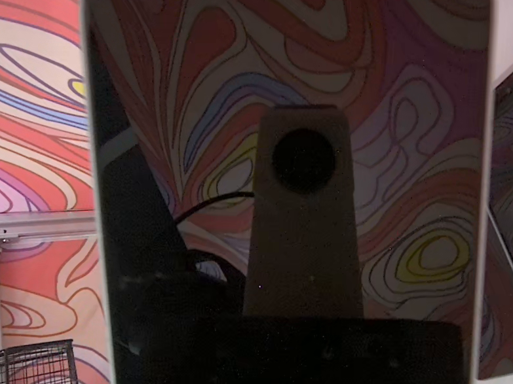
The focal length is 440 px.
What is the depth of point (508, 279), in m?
0.299
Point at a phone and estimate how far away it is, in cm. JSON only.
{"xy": [288, 82], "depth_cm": 7.7}
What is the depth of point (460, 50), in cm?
7.5
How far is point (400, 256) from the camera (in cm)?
8.1
